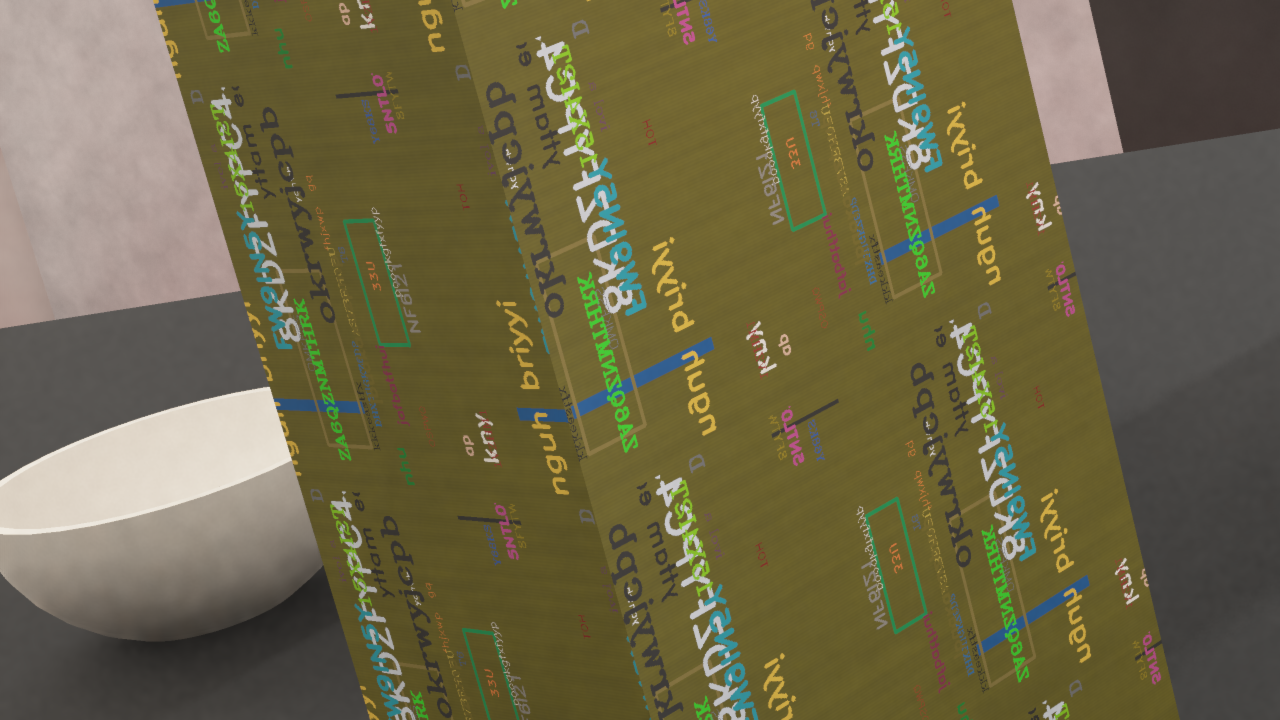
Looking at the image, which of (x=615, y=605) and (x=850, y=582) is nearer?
(x=615, y=605)

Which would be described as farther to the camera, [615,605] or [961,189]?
[961,189]

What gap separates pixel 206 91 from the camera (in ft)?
1.36

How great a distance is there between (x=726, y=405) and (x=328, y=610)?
28.1 centimetres

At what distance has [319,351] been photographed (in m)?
0.42

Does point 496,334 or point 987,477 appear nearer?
point 496,334

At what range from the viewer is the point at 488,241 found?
38.3 centimetres

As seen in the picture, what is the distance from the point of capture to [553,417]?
1.267 feet

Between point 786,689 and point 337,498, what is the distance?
0.07m

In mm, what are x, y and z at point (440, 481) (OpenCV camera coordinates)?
(-26, 16, 409)

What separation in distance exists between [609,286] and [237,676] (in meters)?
0.27

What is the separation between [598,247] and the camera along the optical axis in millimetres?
387

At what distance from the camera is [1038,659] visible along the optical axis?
44.3cm

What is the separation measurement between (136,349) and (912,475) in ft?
1.97

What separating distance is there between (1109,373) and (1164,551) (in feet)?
0.40

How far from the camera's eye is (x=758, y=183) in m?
0.41

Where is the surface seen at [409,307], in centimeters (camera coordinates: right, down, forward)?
(-3.0, -0.7, 40.0)

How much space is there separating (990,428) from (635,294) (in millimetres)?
69

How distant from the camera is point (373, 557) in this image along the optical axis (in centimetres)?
42.7

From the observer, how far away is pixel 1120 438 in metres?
0.64

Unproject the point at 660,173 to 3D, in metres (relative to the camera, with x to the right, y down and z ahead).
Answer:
(0.003, -0.024, 0.394)
